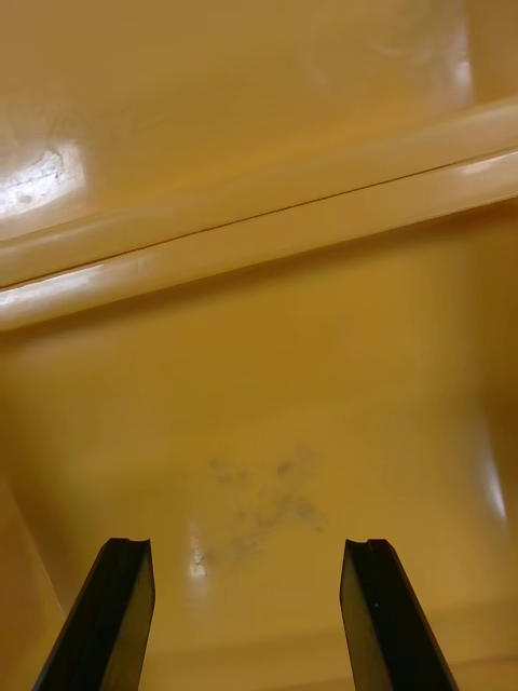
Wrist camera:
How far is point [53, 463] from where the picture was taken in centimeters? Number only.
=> 24.4
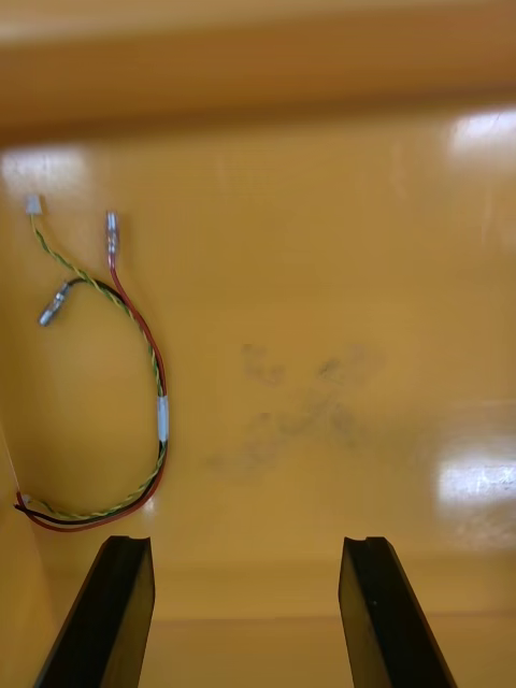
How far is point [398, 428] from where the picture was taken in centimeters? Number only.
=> 20.5
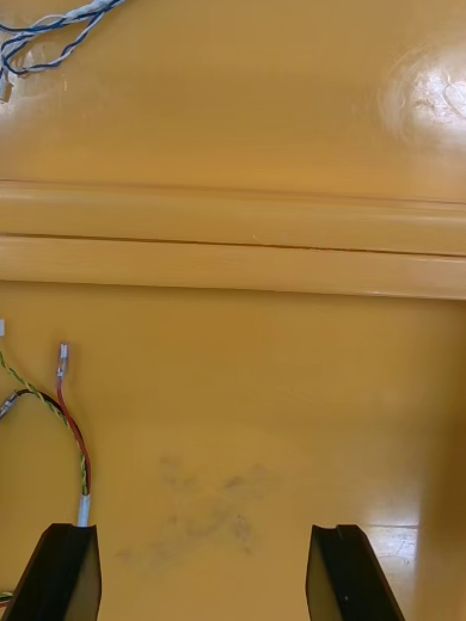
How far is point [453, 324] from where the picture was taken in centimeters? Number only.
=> 24.1
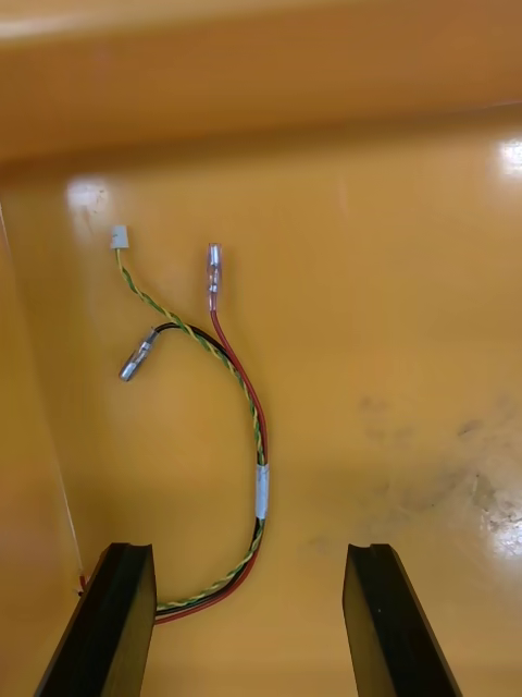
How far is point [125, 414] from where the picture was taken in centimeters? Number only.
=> 16.7
